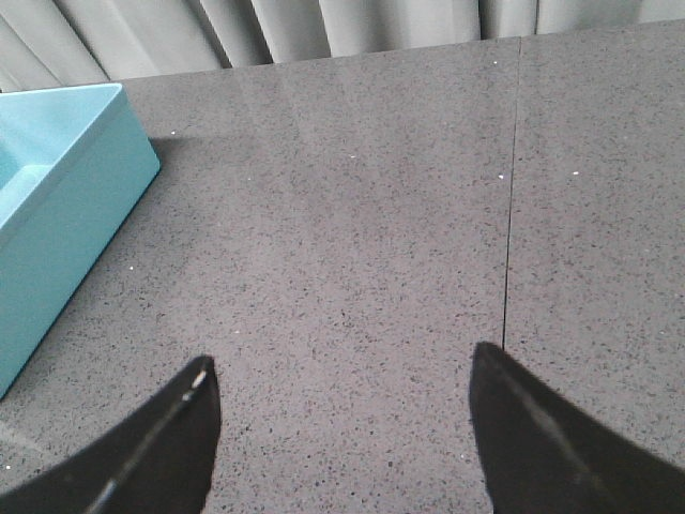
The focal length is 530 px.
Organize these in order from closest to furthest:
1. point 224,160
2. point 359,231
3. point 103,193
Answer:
1. point 359,231
2. point 103,193
3. point 224,160

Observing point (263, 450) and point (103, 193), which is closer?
point (263, 450)

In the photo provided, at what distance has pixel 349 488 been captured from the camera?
0.321 metres

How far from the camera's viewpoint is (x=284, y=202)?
51.2cm

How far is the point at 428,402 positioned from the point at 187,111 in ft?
1.615

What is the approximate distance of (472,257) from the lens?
1.353 ft

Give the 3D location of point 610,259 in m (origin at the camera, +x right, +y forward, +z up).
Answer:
(0.194, 0.381, -0.011)

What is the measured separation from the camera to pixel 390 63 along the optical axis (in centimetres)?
63.1

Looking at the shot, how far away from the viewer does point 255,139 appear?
23.42 inches

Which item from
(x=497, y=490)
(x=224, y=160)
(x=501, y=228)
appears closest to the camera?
(x=497, y=490)

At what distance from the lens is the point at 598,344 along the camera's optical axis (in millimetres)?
342

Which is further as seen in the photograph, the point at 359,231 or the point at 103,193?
the point at 103,193

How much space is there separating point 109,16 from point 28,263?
432 millimetres

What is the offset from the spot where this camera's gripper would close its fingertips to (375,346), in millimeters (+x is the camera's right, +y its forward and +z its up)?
(23, 264, -42)

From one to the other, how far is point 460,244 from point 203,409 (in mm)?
348

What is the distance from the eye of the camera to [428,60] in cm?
61.4

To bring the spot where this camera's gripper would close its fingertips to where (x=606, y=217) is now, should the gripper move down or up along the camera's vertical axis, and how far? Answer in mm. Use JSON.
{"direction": "up", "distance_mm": 52}

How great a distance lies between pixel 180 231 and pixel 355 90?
0.846 feet

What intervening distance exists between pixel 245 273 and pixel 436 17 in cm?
37.7

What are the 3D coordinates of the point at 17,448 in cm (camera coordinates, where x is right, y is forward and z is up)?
(-24.2, 39.9, -15.3)

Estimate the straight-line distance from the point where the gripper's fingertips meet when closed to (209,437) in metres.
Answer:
0.032

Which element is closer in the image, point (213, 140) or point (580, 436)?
point (580, 436)

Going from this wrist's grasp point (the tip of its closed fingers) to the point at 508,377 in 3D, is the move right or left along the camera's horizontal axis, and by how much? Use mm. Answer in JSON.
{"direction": "right", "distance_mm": 27}

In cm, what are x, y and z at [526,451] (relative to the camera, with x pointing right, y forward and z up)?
(3.0, 8.5, -3.3)

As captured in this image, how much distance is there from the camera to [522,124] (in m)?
0.500

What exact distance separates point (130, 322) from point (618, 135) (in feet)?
1.480

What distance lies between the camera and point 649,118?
0.465 m
